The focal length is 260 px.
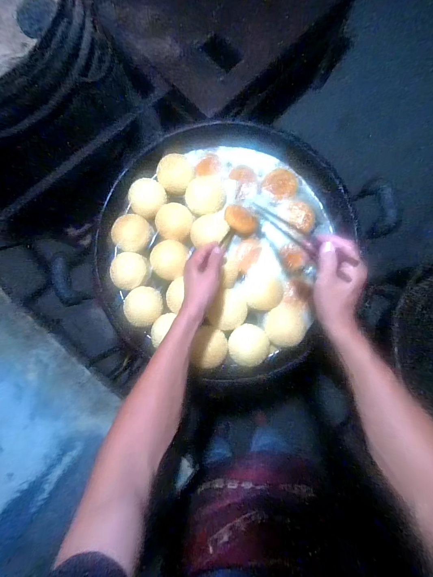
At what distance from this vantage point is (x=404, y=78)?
1.568 ft

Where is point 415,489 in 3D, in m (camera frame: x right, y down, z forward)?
(0.232, 0.234, 0.307)

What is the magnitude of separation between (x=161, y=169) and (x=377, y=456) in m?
0.688

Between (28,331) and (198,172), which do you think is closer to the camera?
(28,331)

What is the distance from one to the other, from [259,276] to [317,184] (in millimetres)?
275

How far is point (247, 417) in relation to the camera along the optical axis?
1037mm

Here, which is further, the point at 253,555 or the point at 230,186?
the point at 230,186

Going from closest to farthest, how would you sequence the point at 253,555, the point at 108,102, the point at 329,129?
the point at 253,555, the point at 329,129, the point at 108,102

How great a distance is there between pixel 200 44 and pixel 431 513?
125.7 cm

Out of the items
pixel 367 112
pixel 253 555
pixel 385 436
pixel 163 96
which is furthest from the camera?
pixel 163 96

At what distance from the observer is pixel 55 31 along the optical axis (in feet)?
1.939

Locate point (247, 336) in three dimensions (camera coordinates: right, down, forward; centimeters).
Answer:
(7.3, 11.2, 60.8)

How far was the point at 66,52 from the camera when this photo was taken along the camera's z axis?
24.82 inches

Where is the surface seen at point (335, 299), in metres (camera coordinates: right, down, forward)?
(0.174, 0.016, 0.386)

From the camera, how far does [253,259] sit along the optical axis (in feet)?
2.175

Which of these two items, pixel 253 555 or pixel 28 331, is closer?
pixel 253 555

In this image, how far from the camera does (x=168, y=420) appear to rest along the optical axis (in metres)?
0.371

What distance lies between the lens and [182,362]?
0.418 meters

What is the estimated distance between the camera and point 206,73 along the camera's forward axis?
93.8 centimetres

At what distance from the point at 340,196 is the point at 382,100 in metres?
0.191

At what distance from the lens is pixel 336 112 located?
22.89 inches

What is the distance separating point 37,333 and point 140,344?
8.47 inches

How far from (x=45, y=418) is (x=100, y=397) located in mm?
127
